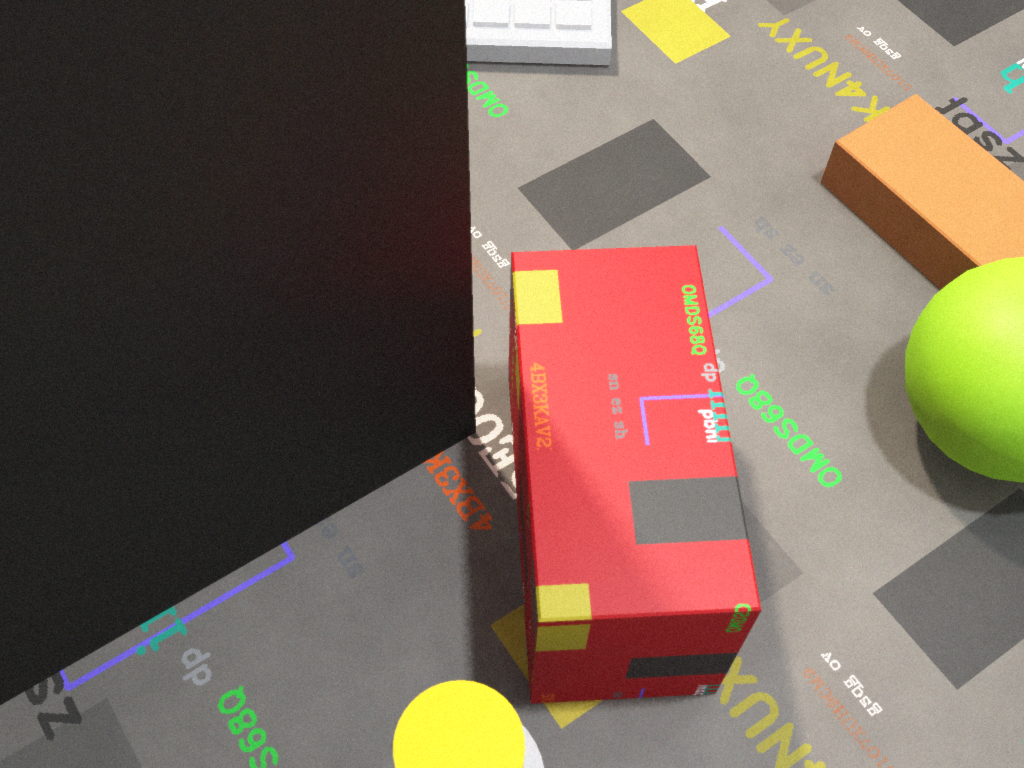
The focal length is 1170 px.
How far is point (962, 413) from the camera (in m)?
0.395
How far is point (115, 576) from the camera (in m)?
0.368
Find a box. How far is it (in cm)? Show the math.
Location: (929, 191)
Opposite edges: (889, 243), (978, 144)
Size in pixels = √((978 − 889)² + (243 − 144)²) = 133 px
Physical size ≈ 5.4 cm
Distance from the camera = focal length × physical size ÷ size in pixels = 1170 × 5.4 ÷ 133 = 47.5 cm
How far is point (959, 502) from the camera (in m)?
0.430
